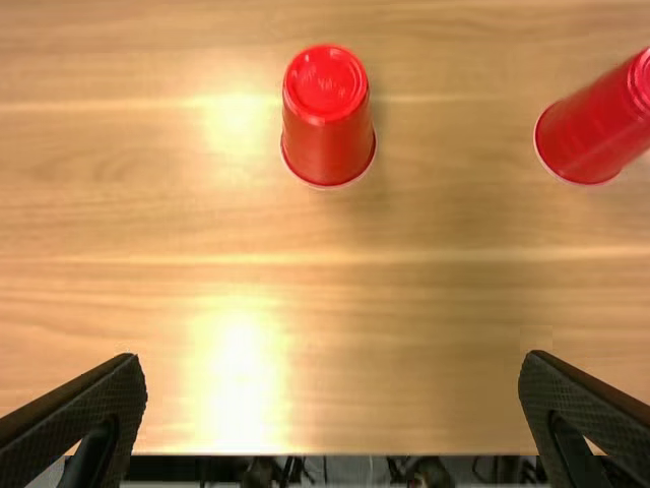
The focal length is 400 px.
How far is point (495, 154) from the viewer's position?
398 millimetres

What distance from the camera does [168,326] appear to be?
14.83 inches

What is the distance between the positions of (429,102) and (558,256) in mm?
199

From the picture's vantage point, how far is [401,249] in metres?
0.385

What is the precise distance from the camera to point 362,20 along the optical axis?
42.1 cm

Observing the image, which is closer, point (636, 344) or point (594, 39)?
point (636, 344)

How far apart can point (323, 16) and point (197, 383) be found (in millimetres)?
394

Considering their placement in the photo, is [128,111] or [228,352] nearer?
[228,352]

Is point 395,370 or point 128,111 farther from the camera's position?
point 128,111

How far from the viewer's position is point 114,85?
0.412 m

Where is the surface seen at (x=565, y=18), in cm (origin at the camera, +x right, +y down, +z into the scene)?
(25.2, -23.8, 41.9)

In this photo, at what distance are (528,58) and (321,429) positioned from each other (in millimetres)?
427

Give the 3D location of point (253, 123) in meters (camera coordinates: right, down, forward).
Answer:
(-0.077, -0.121, 0.405)

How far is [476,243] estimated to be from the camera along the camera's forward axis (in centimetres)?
38.5

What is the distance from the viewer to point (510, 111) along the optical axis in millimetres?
405

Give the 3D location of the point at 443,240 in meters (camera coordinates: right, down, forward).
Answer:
(0.111, -0.002, 0.386)

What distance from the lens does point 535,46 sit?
41.5 cm

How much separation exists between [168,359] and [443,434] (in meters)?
0.264

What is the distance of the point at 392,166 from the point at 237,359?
240 millimetres

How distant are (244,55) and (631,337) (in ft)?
1.553

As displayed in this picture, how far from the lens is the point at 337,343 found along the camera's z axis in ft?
1.223
